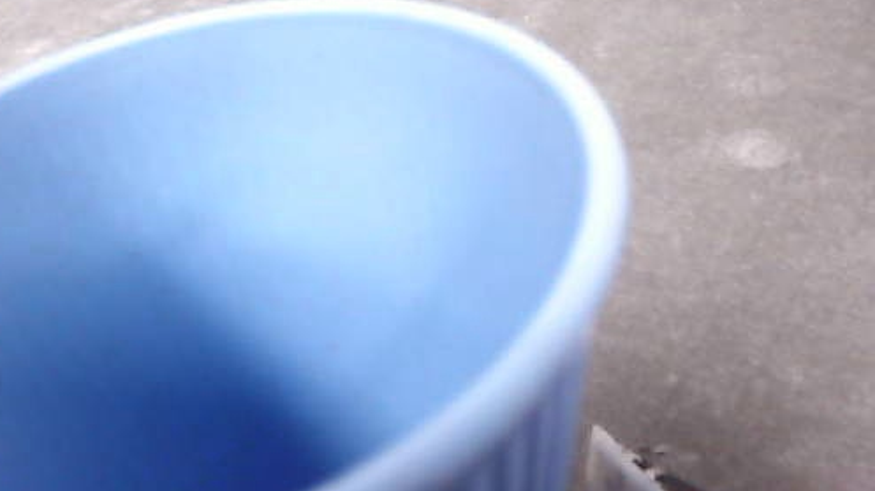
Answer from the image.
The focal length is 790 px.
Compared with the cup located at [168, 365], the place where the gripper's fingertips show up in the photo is lower.
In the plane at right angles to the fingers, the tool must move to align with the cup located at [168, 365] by 2.5 cm to the left and 1.9 cm up.
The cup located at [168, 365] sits 12.4 cm from the camera.
